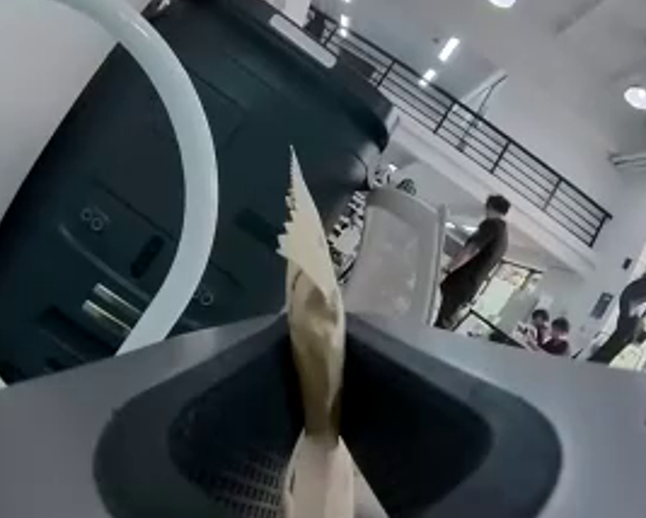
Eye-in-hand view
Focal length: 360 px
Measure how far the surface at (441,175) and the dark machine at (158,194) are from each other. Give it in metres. Going straight from the surface at (441,175) to the dark machine at (158,194) covers 5.453 m.
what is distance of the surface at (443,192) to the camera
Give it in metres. The surface at (443,192) is at a depth of 5.835 m.
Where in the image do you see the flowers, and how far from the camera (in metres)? I can't tell, because I don't see any flowers.
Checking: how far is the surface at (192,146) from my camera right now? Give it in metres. Relative to the camera, the surface at (192,146) sits at a depth of 0.143 m.
